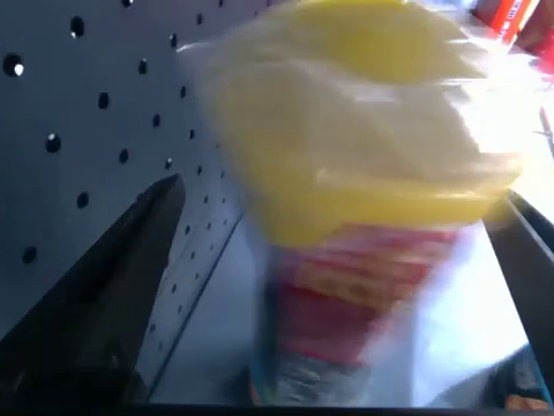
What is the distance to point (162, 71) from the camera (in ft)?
0.52

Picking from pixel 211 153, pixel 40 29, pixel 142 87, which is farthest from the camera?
pixel 211 153

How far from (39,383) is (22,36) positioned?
0.269ft

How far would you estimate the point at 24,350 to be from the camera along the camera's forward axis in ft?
0.23

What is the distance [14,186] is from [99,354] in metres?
0.06

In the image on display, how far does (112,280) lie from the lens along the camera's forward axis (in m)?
0.09

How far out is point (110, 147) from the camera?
0.14 meters

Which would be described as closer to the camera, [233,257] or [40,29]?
[40,29]

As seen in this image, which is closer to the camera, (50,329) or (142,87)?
(50,329)

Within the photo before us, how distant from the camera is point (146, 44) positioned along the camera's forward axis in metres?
0.14

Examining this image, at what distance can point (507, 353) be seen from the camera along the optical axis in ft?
0.80

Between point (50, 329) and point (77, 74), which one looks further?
point (77, 74)

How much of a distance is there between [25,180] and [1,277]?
2.8 centimetres

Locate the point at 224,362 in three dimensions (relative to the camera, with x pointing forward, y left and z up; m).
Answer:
(0.233, 0.031, -0.094)

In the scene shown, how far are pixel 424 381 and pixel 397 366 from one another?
0.71 inches

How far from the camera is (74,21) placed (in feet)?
0.36

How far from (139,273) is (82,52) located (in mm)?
70

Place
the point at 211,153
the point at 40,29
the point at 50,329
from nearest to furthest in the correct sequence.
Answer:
the point at 50,329
the point at 40,29
the point at 211,153

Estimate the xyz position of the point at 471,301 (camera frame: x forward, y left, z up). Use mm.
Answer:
(273, -146, -70)

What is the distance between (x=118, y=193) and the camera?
15.0 cm

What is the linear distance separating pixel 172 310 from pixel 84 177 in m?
0.12

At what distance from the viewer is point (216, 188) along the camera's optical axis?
25.0 centimetres

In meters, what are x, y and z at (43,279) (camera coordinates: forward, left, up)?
(0.123, 0.073, -0.022)
